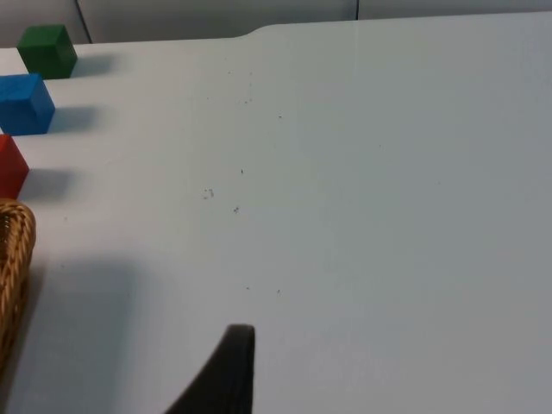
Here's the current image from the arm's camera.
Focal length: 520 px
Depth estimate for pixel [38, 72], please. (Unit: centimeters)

Pixel [38, 72] sits about 68.5 cm away.

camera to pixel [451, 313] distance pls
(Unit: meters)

0.431 m from the camera.

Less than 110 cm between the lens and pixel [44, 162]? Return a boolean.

True

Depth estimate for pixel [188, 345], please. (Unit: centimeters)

Looks like 42.8 cm.

